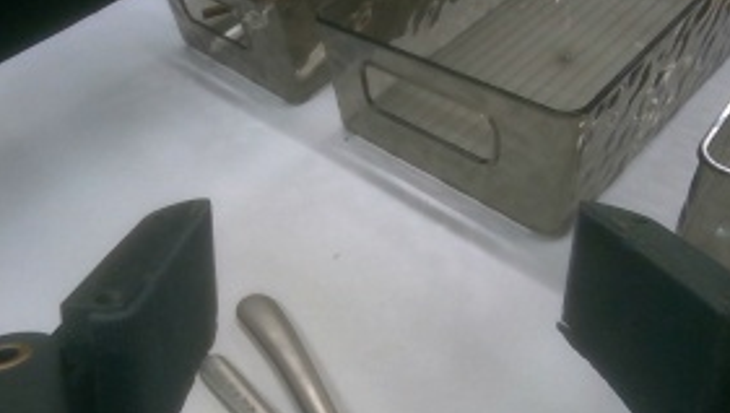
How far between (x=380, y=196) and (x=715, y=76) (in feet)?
0.671

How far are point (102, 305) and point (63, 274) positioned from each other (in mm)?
272

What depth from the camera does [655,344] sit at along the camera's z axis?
3.11 inches

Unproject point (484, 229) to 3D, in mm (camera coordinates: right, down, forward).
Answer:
(58, 11, 280)

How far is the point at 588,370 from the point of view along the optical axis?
22.6 centimetres

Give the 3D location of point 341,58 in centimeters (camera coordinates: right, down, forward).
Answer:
(-1.3, -7.8, 29.7)

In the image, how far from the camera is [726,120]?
0.199 m

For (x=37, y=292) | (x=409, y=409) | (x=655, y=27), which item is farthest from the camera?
(x=655, y=27)

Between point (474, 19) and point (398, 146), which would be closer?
point (398, 146)

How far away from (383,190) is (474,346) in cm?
10.2

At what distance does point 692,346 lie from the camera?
7.3 centimetres

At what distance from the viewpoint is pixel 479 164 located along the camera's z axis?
0.887 ft

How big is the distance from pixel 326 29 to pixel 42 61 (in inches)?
12.32

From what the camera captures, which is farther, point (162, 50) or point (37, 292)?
point (162, 50)

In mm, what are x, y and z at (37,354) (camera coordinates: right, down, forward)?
(-39, 18, 65)

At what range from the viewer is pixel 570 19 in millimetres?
387

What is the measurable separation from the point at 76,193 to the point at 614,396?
0.314 meters

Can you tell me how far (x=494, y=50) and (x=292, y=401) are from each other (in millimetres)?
259

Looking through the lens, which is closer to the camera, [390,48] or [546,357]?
[546,357]

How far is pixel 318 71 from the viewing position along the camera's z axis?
1.205 feet

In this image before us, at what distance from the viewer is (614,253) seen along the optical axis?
0.285ft

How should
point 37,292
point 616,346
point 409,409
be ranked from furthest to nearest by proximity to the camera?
1. point 37,292
2. point 409,409
3. point 616,346

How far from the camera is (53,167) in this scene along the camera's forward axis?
367 mm
